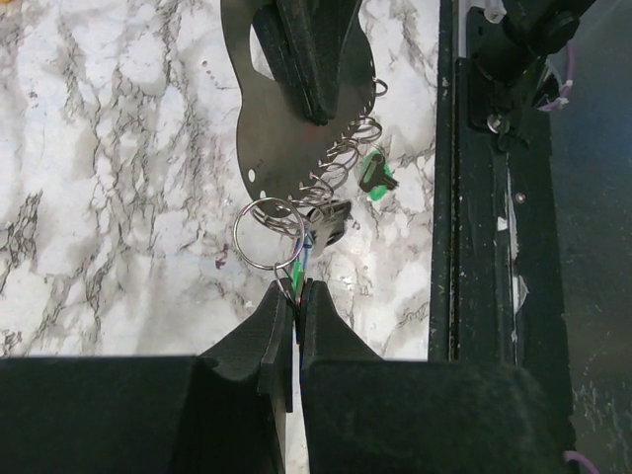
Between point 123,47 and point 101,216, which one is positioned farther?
point 123,47

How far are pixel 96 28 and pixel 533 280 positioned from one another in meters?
0.54

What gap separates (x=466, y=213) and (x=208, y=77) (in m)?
0.32

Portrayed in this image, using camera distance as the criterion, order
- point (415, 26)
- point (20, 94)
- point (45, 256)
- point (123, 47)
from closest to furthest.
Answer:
point (45, 256)
point (20, 94)
point (123, 47)
point (415, 26)

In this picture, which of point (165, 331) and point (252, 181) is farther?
point (165, 331)

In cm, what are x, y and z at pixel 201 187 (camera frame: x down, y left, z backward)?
(-5.3, 11.4, -37.5)

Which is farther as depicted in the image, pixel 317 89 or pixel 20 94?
pixel 20 94

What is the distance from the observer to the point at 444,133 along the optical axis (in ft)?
1.51

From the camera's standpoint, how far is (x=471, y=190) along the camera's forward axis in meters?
0.44

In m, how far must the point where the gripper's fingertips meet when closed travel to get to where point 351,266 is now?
0.24

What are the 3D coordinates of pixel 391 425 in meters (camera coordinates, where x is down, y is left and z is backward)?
(0.015, -0.006, -0.031)

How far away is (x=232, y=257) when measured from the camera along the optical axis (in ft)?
1.18

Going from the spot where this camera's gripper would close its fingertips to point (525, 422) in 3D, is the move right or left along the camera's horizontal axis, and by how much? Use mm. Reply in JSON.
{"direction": "right", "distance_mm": 23}

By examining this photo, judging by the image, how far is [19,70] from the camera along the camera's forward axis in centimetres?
37.3

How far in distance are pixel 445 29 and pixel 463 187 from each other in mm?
235

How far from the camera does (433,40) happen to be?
0.50m

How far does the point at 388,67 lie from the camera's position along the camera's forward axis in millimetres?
473

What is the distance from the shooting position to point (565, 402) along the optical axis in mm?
382

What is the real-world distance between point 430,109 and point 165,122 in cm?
30.2

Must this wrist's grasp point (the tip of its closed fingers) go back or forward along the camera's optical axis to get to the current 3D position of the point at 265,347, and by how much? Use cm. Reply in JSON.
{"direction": "back", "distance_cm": 6.5}

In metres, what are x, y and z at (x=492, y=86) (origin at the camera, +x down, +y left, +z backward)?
(-0.198, -0.220, -0.489)

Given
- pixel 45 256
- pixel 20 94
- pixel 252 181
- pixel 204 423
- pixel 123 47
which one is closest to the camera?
pixel 204 423

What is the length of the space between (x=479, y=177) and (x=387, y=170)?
116 millimetres

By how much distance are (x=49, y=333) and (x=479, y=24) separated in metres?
0.61

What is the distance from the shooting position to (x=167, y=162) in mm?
376

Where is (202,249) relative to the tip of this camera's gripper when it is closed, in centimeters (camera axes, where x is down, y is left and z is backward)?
(-1.2, 10.1, -20.8)

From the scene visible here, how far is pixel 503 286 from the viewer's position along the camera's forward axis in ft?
1.35
